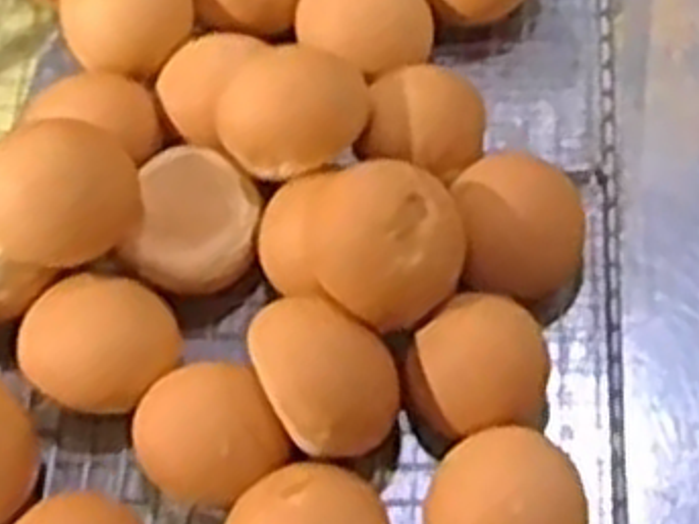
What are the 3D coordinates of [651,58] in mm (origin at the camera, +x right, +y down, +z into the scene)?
(180, -122, 834)

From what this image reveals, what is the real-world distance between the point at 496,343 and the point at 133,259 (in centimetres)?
20.2

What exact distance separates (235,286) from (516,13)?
247 mm

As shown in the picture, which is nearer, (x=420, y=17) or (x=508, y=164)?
(x=508, y=164)

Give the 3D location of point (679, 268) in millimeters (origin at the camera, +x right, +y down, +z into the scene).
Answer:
(180, 3, 762)

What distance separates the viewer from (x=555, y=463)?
2.212ft

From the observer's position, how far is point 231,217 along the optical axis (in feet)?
2.498

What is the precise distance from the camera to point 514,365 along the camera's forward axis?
2.283ft

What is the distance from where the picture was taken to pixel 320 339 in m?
0.692

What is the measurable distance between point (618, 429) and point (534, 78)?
22.7cm

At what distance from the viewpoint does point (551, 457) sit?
674 millimetres

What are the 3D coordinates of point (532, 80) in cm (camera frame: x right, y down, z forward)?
(10.9, -10.7, 83.2)

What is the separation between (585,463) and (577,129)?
204 mm

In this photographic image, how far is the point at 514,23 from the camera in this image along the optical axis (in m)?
0.854

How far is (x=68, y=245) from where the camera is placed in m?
0.738

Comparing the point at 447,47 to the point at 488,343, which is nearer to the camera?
the point at 488,343

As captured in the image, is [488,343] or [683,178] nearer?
[488,343]

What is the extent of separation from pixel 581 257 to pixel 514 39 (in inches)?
6.35

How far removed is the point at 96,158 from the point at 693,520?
1.156ft

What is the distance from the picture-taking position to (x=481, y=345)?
694 millimetres

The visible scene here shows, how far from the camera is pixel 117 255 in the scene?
2.524 feet
